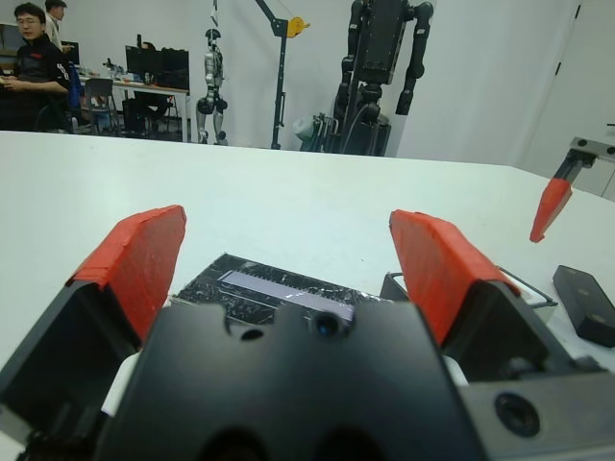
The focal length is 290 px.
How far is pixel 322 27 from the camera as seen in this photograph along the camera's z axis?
139.3cm

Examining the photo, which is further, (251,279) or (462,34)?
(462,34)

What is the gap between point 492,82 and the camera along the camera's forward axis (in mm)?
1699

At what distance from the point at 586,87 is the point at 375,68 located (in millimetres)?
1456

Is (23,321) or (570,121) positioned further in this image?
(570,121)

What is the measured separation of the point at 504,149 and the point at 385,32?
1.414 m

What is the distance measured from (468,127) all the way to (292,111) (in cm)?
114.4

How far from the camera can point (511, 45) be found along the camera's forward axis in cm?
161.7

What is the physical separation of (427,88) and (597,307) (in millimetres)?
1828

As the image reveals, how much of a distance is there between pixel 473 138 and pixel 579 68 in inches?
25.48

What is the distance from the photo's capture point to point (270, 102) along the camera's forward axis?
1.452 m

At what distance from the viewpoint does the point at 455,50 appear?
1594 mm

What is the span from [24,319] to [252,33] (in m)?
1.520

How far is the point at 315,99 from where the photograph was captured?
151.0 centimetres

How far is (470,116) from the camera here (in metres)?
1.778

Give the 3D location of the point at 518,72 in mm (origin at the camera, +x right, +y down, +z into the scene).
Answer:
(1360, -1015, 1689)

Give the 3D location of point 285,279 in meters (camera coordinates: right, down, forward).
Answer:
(-0.003, 0.023, 0.175)

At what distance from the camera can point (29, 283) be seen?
188 millimetres

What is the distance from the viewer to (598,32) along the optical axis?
1.449 meters

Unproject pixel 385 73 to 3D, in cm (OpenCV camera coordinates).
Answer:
(35.2, -62.6, 106.6)
